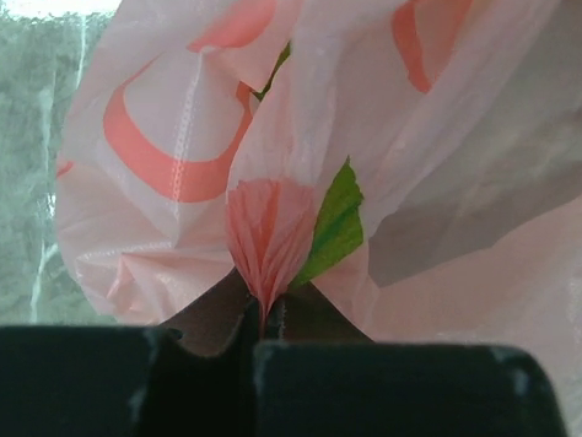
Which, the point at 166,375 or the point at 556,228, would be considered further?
the point at 556,228

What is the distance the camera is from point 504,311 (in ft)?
0.79

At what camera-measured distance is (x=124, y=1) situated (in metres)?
0.17

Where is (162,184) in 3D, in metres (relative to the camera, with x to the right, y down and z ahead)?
(-0.035, -0.009, 0.130)

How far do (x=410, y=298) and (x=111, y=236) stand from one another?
14.5 cm

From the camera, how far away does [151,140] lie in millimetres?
130

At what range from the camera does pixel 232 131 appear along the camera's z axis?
0.13 metres

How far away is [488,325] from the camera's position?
24.3 cm

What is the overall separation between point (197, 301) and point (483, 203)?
0.17m

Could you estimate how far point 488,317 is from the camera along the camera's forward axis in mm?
241

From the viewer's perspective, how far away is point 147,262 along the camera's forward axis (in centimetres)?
14.7

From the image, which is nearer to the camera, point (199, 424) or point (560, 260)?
point (199, 424)

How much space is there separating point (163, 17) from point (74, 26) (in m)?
0.05

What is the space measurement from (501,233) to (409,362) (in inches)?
8.51

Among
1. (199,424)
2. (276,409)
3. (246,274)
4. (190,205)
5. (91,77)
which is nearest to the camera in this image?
(276,409)

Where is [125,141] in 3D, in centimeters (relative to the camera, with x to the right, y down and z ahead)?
(-4.7, -2.2, 13.5)

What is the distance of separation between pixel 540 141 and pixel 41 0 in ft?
0.73

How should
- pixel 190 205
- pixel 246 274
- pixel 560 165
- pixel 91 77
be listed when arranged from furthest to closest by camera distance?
pixel 560 165, pixel 91 77, pixel 190 205, pixel 246 274

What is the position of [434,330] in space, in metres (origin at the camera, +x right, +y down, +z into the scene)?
(0.072, 0.056, 0.243)

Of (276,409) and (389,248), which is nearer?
(276,409)

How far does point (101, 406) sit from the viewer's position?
0.104ft

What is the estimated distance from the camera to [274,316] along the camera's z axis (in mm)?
89

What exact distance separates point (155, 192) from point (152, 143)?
0.53 inches
